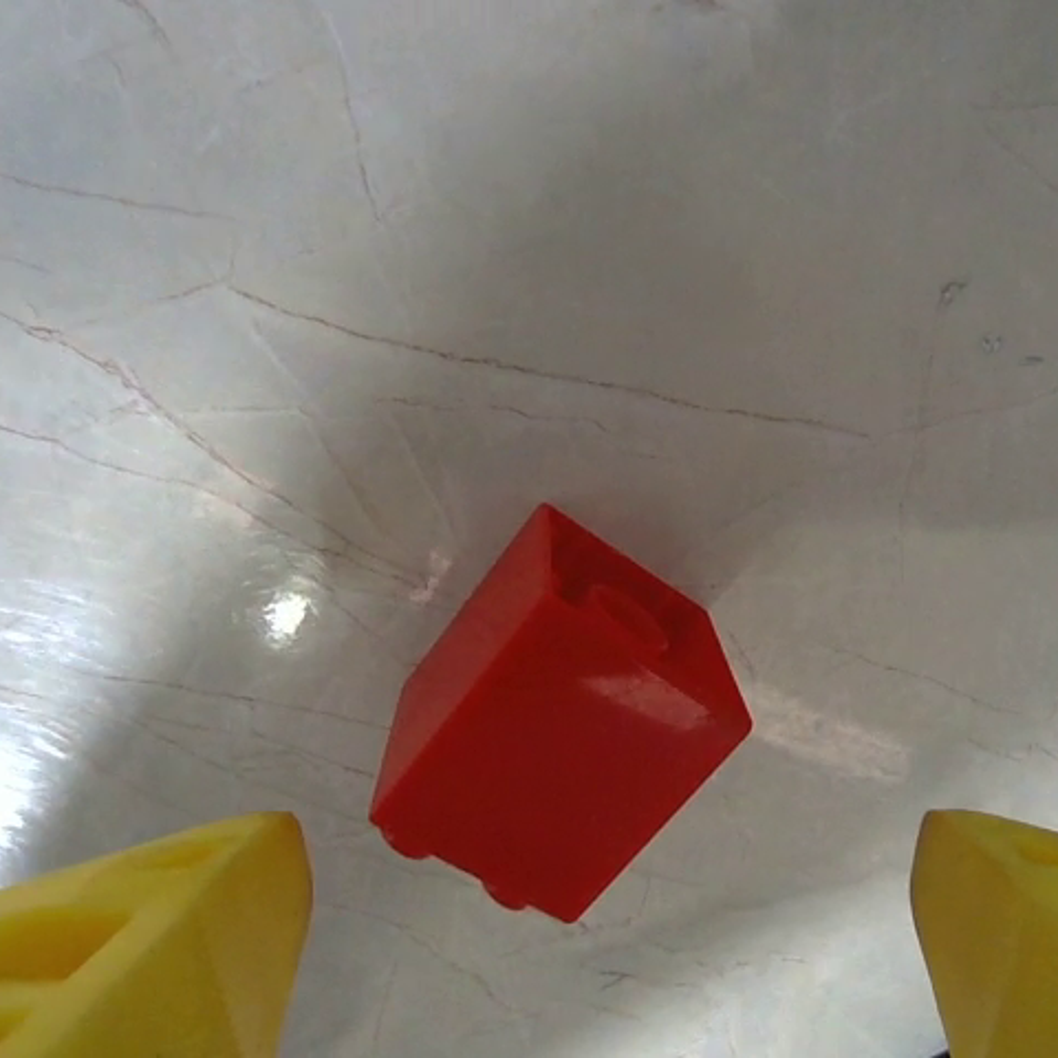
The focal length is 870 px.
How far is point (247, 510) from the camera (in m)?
0.123
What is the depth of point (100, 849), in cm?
14.2
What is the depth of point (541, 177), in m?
0.110
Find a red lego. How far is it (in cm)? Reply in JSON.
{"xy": [574, 706], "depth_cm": 10.2}
